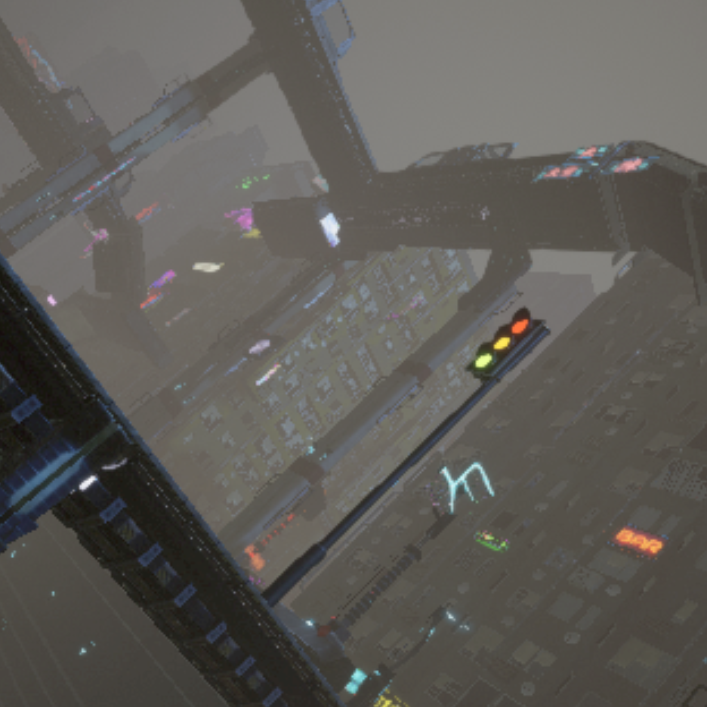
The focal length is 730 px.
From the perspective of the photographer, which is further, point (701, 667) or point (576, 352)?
point (576, 352)

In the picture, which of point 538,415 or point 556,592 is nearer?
point 556,592

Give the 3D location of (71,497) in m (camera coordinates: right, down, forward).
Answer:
(-5.54, 2.83, 13.41)

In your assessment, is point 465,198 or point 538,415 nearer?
point 538,415

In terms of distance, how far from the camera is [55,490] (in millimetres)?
12670

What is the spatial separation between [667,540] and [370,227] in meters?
32.6

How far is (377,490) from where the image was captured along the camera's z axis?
17.4 meters

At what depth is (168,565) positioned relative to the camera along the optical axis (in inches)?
565

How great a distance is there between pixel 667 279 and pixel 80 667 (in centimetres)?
4296

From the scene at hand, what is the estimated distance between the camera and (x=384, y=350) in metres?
80.9

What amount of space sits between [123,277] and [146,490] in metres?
53.1

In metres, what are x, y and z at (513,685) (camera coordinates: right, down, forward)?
(6.81, 14.30, 30.17)

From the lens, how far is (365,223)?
56426 millimetres

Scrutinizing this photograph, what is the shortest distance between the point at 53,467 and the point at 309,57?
43.9 metres

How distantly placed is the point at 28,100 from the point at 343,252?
2696cm

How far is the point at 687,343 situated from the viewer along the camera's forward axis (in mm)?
44638

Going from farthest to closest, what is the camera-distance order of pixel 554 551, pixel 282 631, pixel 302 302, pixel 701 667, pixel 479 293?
1. pixel 302 302
2. pixel 479 293
3. pixel 554 551
4. pixel 701 667
5. pixel 282 631

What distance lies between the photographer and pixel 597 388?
47.0 m

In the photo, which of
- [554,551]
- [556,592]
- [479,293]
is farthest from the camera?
[479,293]

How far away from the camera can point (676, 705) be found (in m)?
30.1

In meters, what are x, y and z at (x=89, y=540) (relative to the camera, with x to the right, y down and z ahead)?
(-5.41, 3.83, 13.91)

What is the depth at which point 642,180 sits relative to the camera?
38.0 m

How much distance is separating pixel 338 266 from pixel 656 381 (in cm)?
2741
